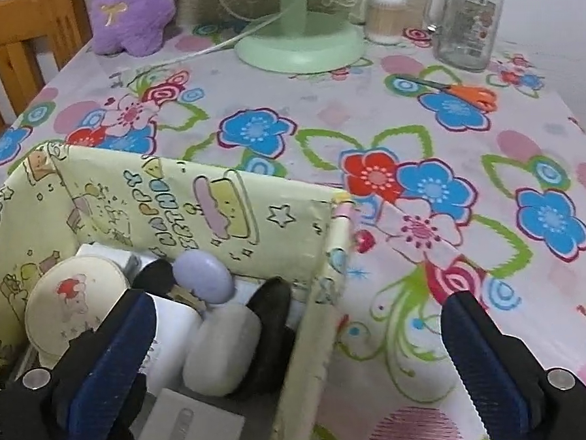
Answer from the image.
length of the lavender round gadget near [200, 274] - 4.0 cm
